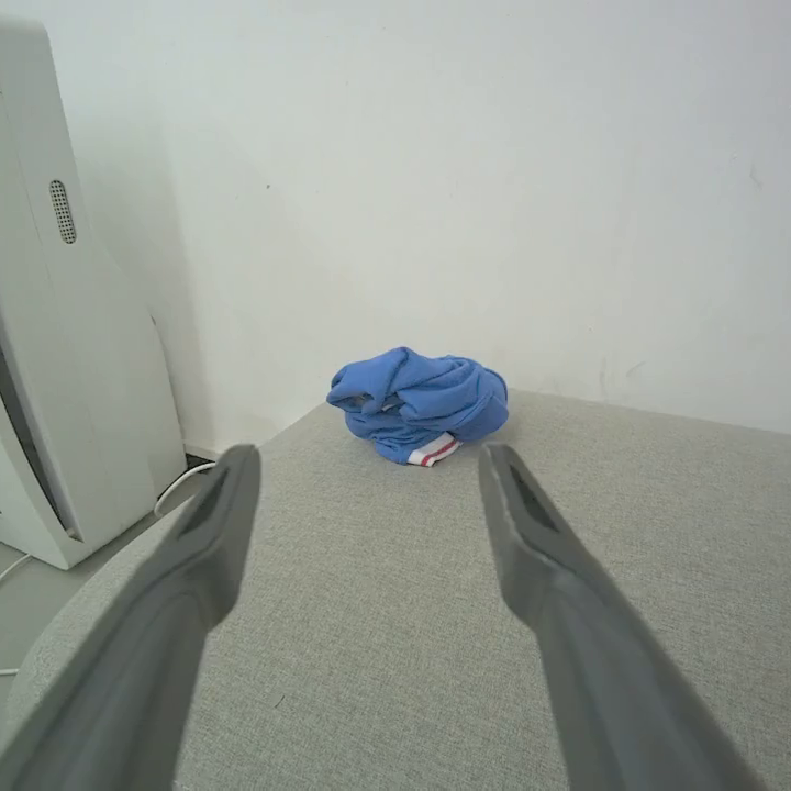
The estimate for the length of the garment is 14.4 centimetres.
